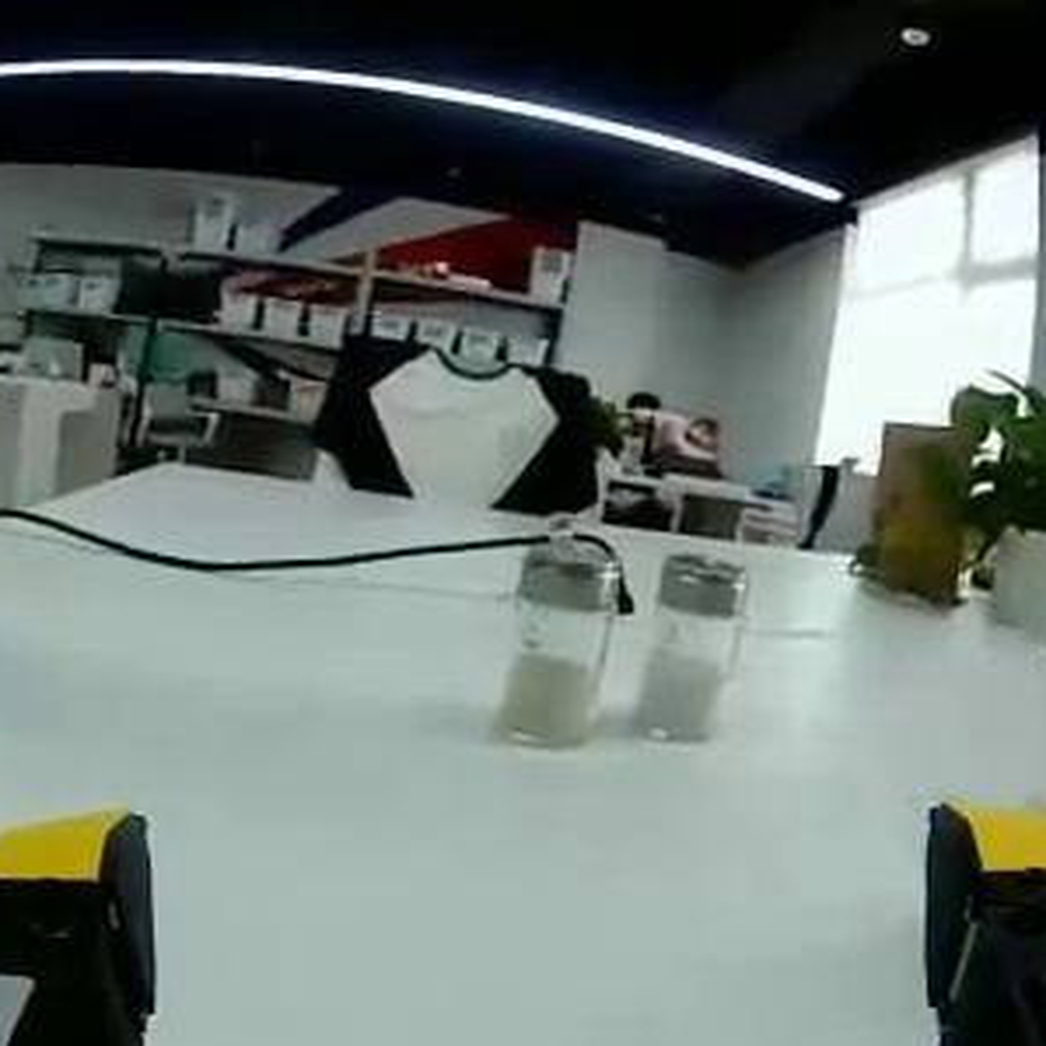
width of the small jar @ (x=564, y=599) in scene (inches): 1.6
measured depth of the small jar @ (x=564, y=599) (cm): 32.1
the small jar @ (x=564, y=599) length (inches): 3.7
